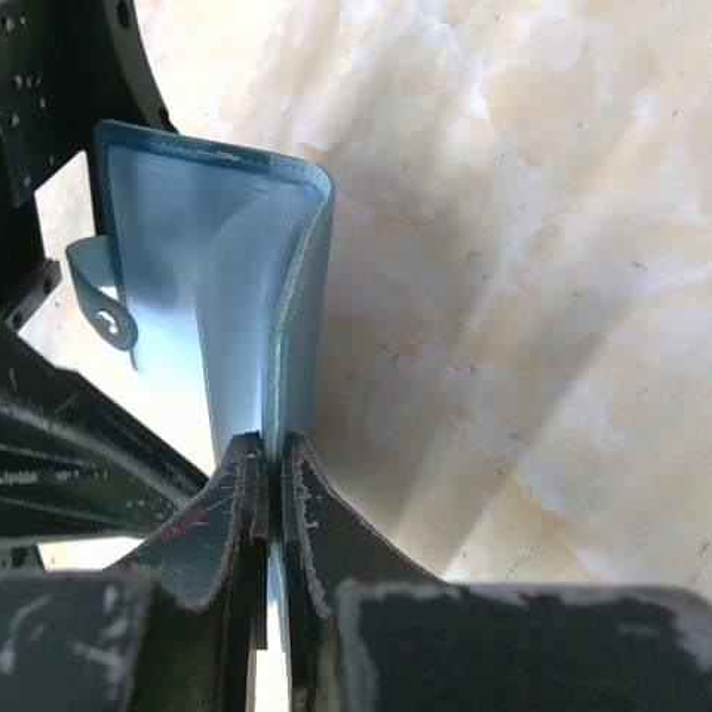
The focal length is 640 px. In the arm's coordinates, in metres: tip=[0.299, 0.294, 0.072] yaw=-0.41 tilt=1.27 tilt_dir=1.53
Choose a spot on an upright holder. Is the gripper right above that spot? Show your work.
Upright holder: pixel (235, 252)
Going straight down, the gripper lands at: (430, 461)
Gap right in the image ≈ -0.032 m
Gap up in the image ≈ 0.062 m
Image right, in the arm's axes = (cos(yaw), sin(yaw)) = (cos(-0.41), sin(-0.41)) = (0.917, -0.399)
Image up, in the arm's axes = (-sin(yaw), cos(yaw)) = (0.399, 0.917)
Move = gap right · image right + gap up · image up = -0.032 · (0.917, -0.399) + 0.062 · (0.399, 0.917) = (-0.005, 0.070) m
Goal = tip + move = (0.299, 0.294) + (-0.005, 0.070) = (0.294, 0.364) m
Distance to move = √((-0.005)² + 0.070²) = 0.070 m
Lined up (within 0.02 m)? 0.070 ≥ 0.02, so no
